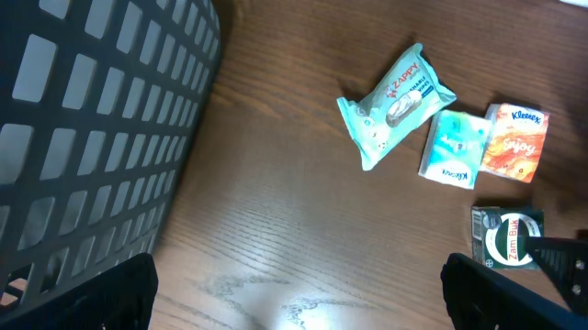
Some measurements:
What's the z-distance of the teal wipes pack at (x=409, y=96) from the camera?
=> 29.6 cm
How far should the jaws open to grab the orange tissue pack at (x=517, y=140)?
=> 4.9 cm
What's the camera depth reading for the orange tissue pack at (x=517, y=140)?
=> 29.8 cm
Tell me the actual length of the orange tissue pack at (x=517, y=140).
=> 7.2 cm
